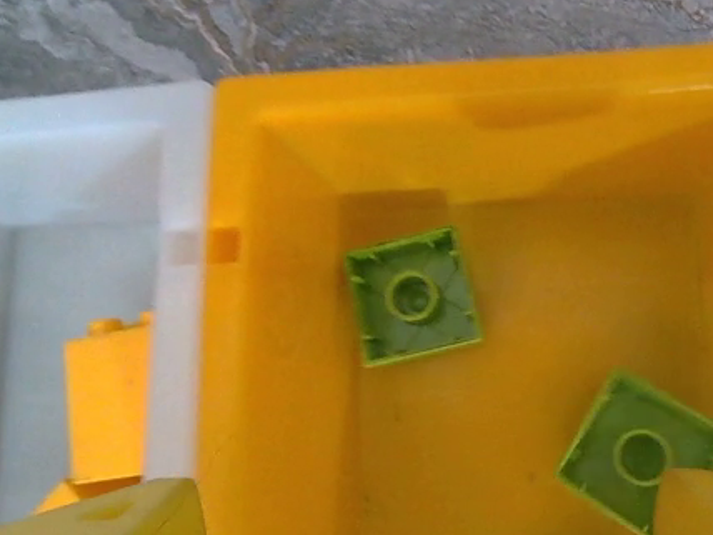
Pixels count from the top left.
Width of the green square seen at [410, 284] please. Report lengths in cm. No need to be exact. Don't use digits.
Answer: three centimetres
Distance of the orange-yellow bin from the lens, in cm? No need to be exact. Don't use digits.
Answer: eighteen centimetres
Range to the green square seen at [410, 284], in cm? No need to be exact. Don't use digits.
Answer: seventeen centimetres
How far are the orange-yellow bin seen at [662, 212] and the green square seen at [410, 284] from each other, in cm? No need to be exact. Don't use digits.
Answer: seven centimetres
